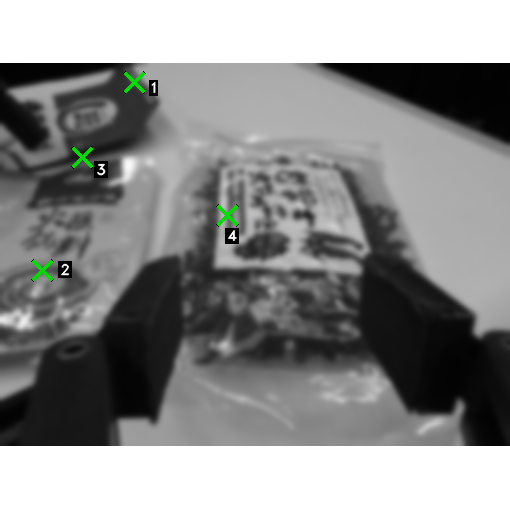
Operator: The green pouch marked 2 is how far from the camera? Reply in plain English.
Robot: Relative to the camera, the green pouch marked 2 sits at a depth of 21.3 cm.
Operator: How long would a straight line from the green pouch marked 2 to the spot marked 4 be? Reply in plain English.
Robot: The segment joining the green pouch marked 2 and the spot marked 4 has a length of 12.6 cm.
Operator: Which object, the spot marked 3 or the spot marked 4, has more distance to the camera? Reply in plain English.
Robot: Of the spot marked 3 and the spot marked 4, the more distant from the viewpoint is the spot marked 3.
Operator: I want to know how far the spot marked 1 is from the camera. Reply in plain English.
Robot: The distance from the camera to the spot marked 1 comes out to 38.6 cm.
